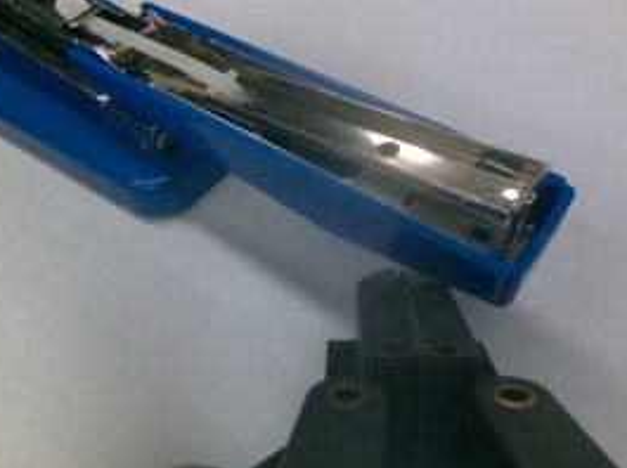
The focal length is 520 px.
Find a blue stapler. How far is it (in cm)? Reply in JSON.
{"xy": [145, 100], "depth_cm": 11.3}
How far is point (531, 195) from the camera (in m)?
0.084
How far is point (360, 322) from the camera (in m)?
0.084
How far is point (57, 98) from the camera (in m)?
0.138
